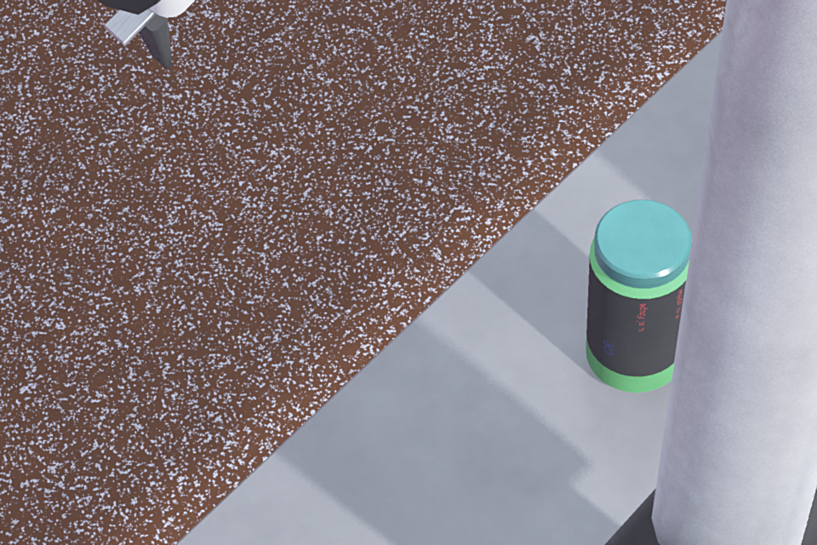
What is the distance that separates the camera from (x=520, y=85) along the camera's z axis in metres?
2.888

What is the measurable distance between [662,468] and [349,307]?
152.2cm

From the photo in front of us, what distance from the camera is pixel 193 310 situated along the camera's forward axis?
2720mm

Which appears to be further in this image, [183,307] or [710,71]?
[183,307]

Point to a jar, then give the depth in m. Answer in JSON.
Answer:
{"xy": [637, 294], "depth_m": 1.441}

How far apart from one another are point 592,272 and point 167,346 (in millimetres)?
1301

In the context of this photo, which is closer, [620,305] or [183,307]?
[620,305]

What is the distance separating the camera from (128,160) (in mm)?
2848

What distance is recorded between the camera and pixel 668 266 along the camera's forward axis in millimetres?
1430

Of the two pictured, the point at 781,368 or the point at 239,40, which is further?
the point at 239,40

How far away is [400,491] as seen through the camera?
1506 mm

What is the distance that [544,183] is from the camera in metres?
2.802

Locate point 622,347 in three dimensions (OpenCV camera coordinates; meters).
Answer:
(0.137, 0.048, 1.492)

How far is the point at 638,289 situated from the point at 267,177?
4.675ft

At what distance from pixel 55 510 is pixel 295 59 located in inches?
26.91

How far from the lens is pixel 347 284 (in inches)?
107.53

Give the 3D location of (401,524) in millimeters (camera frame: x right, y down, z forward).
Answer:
(-5, 161, 1493)

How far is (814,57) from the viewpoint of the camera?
861 millimetres
